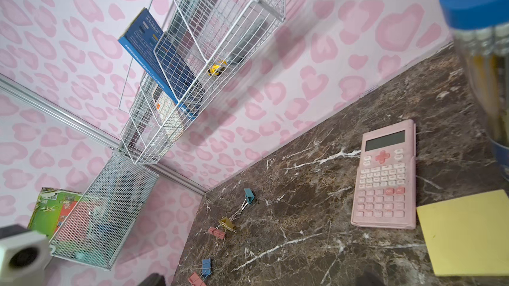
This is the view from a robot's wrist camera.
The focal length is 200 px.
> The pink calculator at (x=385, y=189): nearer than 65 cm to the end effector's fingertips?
Yes
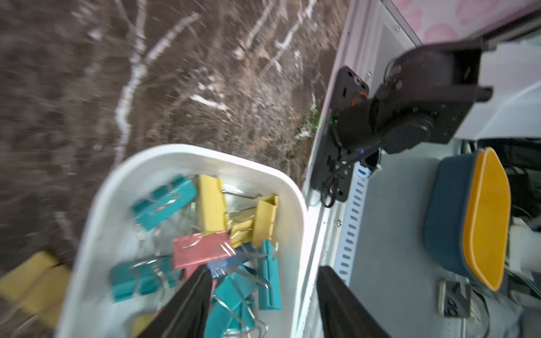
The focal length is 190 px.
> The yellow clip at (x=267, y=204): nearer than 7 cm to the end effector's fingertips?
No
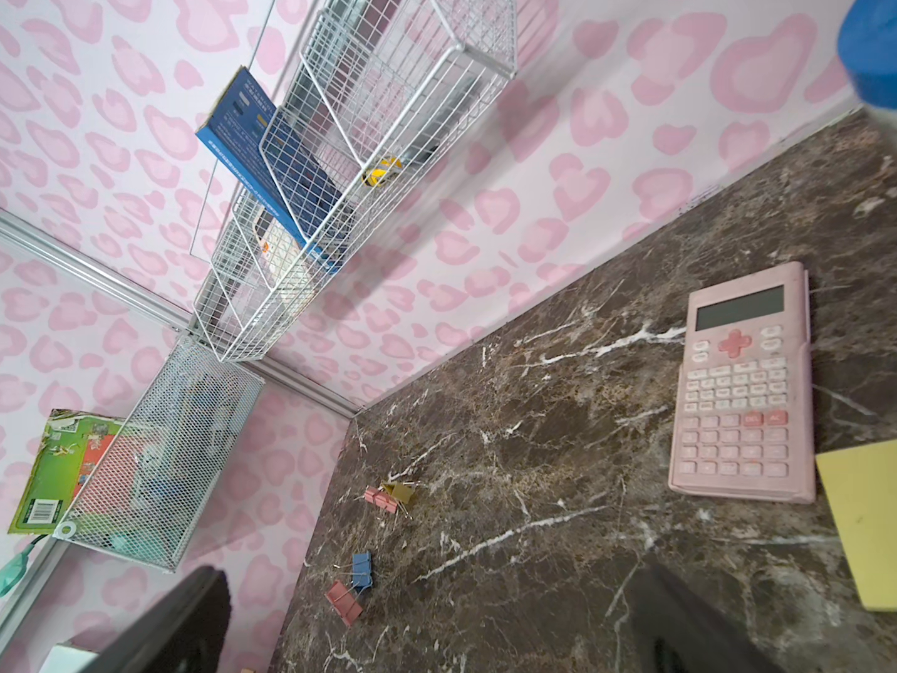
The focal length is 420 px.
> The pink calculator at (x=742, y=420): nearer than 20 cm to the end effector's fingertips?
No
